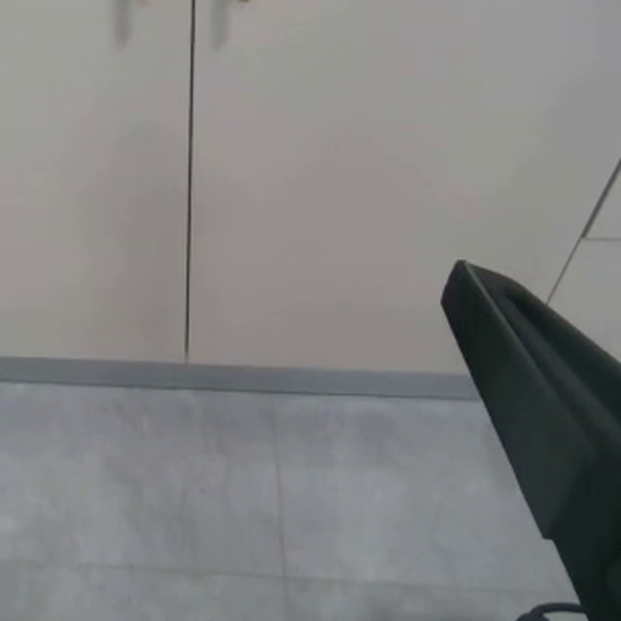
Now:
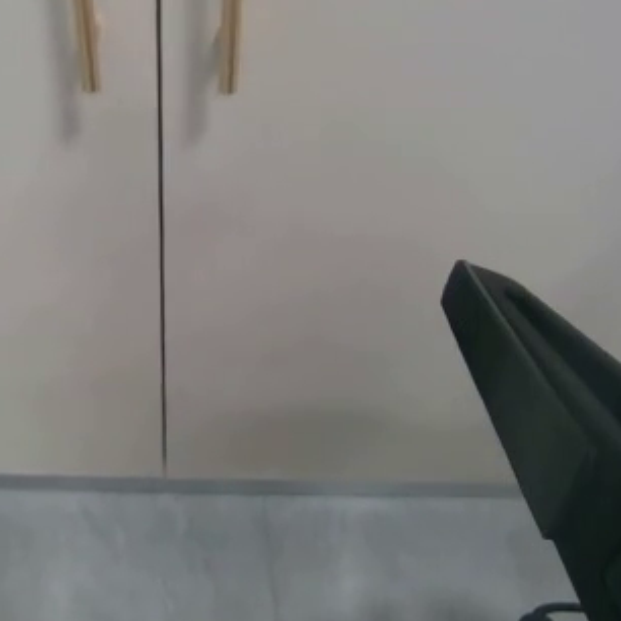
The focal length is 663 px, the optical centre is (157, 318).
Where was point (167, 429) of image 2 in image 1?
[189, 311]
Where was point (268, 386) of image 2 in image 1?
[275, 270]
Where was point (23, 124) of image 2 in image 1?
[87, 26]
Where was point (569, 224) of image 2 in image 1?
[517, 120]
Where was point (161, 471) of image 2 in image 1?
[183, 357]
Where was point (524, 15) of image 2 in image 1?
out of view
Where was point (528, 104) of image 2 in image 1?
[477, 14]
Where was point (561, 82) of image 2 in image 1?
out of view
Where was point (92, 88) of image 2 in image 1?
out of view
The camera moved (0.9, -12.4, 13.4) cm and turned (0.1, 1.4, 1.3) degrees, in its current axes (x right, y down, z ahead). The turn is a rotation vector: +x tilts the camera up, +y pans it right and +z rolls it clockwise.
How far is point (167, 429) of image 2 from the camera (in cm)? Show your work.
In image 1: (189, 311)
Lens distortion: small
With the camera's turn undone = (189, 311) rotated by (-0.1, -1.4, -1.3) degrees = (173, 312)
Shift in y = 312 - 429 = -117 px
Pixels from centre = 312 - 318 = -6 px
Depth = (focal length · move down - pixels from centre · move ahead) / shift = (663 · (-12.4) - (-6) · 13.4) / (-117) = (-8221.2 - (-80.4)) / (-117) = -8140.8 / (-117) = 69.6 cm
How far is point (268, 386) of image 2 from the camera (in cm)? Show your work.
In image 1: (275, 270)
Lens distortion: small
With the camera's turn undone = (275, 270) rotated by (-0.1, -1.4, -1.3) degrees = (257, 269)
Shift in y = 269 - 386 = -117 px
Pixels from centre = 269 - 318 = -49 px
Depth = (focal length · move down - pixels from centre · move ahead) / shift = (663 · (-12.4) - (-49) · 13.4) / (-117) = (-8221.2 - (-656.6)) / (-117) = -7564.6 / (-117) = 64.7 cm
